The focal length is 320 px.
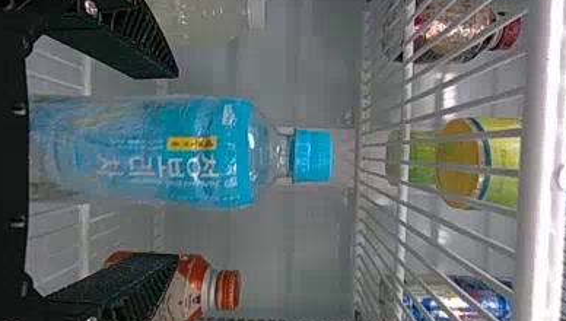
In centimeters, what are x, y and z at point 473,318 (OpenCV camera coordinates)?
(17.9, 14.9, 28.8)

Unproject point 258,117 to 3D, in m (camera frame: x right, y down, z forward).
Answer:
(-0.013, -0.024, 0.177)

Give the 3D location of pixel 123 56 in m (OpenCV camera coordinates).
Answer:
(-0.073, -0.048, 0.147)

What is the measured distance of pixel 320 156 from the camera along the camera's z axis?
6.97 inches

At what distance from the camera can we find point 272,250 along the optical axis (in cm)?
46.7

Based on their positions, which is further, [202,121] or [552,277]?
[202,121]

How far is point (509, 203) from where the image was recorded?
0.556 ft

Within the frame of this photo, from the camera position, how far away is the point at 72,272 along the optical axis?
27.9 cm

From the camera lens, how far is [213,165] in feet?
0.531

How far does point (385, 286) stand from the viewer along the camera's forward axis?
0.314 meters

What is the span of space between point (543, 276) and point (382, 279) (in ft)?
0.738

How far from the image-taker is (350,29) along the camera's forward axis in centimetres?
45.1

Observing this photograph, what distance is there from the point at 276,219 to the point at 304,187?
62mm

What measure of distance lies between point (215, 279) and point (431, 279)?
8.55 inches

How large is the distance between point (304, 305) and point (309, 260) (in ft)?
0.220

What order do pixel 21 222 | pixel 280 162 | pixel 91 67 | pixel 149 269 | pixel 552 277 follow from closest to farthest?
pixel 21 222 < pixel 552 277 < pixel 149 269 < pixel 280 162 < pixel 91 67

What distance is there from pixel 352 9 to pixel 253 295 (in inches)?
17.32

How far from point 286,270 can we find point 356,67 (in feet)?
1.028

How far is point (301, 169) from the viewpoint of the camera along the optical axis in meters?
0.179

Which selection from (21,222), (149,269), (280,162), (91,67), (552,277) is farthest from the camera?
(91,67)

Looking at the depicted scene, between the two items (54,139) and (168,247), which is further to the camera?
(168,247)

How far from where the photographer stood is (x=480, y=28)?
12.00 inches

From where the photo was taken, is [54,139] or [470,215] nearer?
[54,139]
